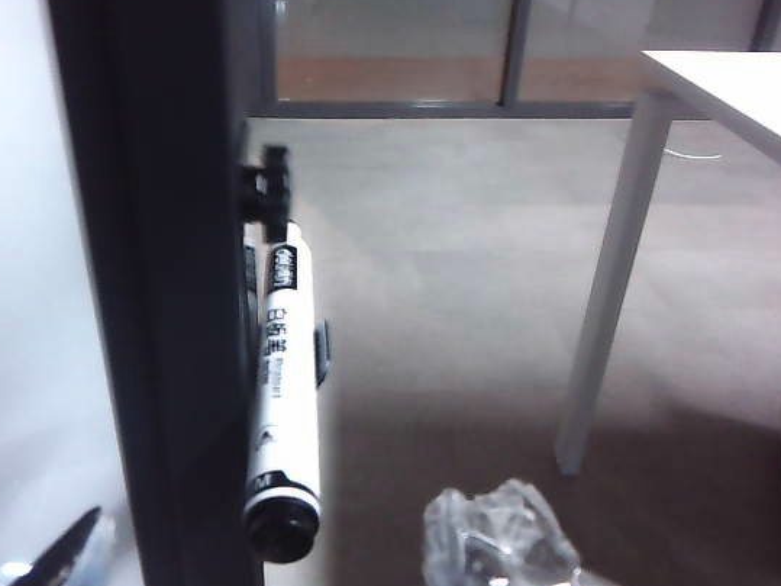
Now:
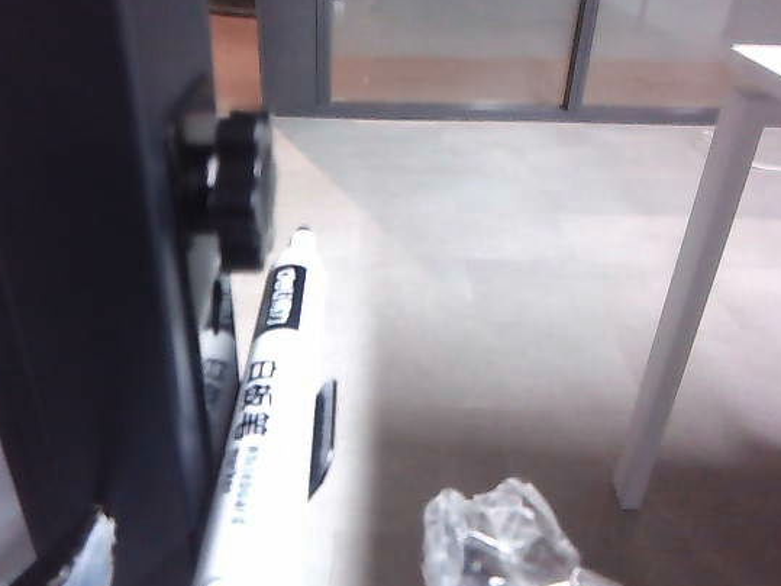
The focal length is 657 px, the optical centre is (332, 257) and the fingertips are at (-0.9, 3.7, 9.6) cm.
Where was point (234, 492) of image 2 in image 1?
[271, 383]
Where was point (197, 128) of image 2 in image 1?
[250, 157]
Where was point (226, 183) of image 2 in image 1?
[270, 191]
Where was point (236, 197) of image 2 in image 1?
[278, 200]
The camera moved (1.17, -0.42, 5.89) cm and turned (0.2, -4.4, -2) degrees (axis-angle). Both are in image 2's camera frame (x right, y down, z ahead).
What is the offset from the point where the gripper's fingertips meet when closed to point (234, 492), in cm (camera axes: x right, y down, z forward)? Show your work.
Same point in image 1: (271, 383)
Lens distortion: small
Corrected for the turn = (271, 383) rotated by (-0.2, 4.4, 2) degrees = (317, 383)
Disparity in y = 383 - 492 = -109 px
Pixels from centre = 383 - 257 = 126 px
Depth = (focal length × move down - pixels from centre × move ahead) / disparity = (657 × (-0.42) - 126 × 5.89) / (-109) = (-275.94 - 742.14) / (-109) = -1018.08 / (-109) = 9.3 cm
Right of the camera = (x - centre x) × depth / focal length = (234 - 332) × 9.3 / 657 = -1.4 cm
Down from the camera = (y - centre y) × depth / focal length = (492 - 257) × 9.3 / 657 = 3.3 cm
From the fingertips = (right, down, depth) - fingertips = (-1.4, 3.3, 9.3) - (-0.9, 3.7, 9.6) = (-0.5, -0.4, -0.3) cm
Is that point where the fingertips would close? yes
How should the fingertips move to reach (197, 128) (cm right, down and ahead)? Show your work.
Same point in image 1: (250, 157)
Lens distortion: small
Corrected for the turn = (250, 157) rotated by (-0.2, 4.4, 2) degrees = (304, 158)
Disparity in x = 304 - 197 = 107 px
Pixels from centre = 304 - 332 = -28 px
Depth = (focal length × move right - pixels from centre × move ahead) / disparity = (657 × 1.17 - (-28) × 5.89) / 107 = (768.69 - (-164.92)) / 107 = 933.61 / 107 = 8.7 cm
Right of the camera = (x - centre x) × depth / focal length = (197 - 332) × 8.7 / 657 = -1.8 cm
Down from the camera = (y - centre y) × depth / focal length = (128 - 257) × 8.7 / 657 = -1.7 cm
From the fingertips = (right, down, depth) - fingertips = (-1.8, -1.7, 8.7) - (-0.9, 3.7, 9.6) = (-0.9, -5.4, -0.9) cm
Is that point where the fingertips would close? no
